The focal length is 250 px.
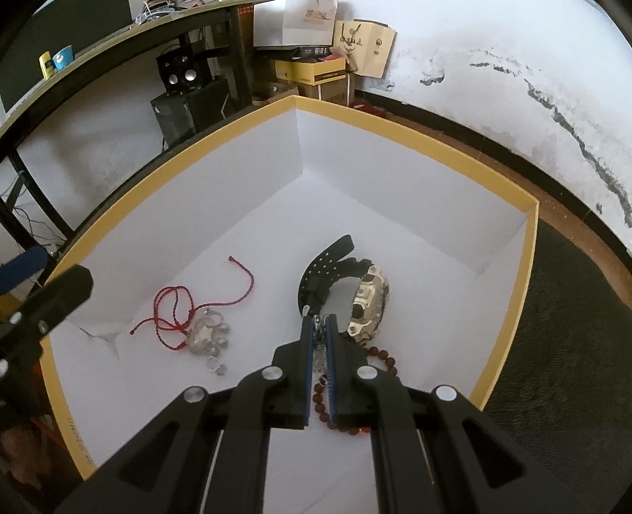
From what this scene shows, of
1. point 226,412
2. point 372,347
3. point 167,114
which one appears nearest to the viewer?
point 226,412

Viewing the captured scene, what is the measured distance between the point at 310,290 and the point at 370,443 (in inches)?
5.00

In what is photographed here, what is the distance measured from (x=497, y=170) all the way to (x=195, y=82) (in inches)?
58.80

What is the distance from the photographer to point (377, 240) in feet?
0.789

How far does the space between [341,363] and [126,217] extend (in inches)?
7.38

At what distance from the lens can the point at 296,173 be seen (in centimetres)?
29.4

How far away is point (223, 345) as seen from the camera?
190 mm

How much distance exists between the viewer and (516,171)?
3.406 feet

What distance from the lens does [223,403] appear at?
67 mm

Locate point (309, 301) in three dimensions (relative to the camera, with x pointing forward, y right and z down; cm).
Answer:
(19.1, -0.5, 3.4)

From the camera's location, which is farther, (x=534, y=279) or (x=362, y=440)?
(x=534, y=279)

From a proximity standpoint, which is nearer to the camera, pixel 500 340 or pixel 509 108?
pixel 500 340

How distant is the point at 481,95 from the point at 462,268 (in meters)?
1.333

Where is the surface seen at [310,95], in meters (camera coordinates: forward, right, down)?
(1.039, -0.031, -0.778)

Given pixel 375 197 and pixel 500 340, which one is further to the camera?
pixel 375 197

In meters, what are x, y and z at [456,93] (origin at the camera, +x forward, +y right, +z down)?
(1.004, 0.759, -0.902)

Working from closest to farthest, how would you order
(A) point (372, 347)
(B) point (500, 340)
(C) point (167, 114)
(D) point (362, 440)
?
(B) point (500, 340), (D) point (362, 440), (A) point (372, 347), (C) point (167, 114)

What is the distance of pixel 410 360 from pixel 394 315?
40 millimetres

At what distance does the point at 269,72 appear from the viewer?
1069 millimetres

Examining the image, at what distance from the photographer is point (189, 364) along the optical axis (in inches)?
7.10

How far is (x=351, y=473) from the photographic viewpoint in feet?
0.426

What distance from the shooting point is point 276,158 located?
25.4 centimetres

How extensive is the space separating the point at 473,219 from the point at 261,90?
1319 millimetres
